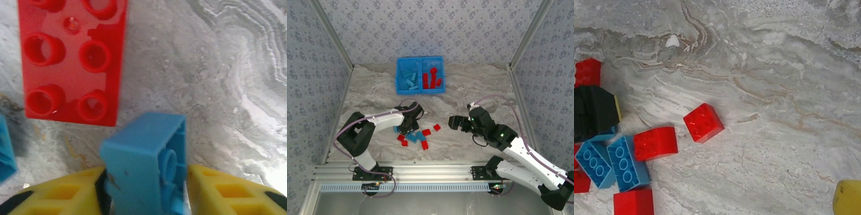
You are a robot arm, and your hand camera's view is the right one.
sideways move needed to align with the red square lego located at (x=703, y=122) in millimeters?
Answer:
right: 9 mm
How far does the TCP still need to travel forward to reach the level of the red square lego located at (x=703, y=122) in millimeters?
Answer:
181 mm
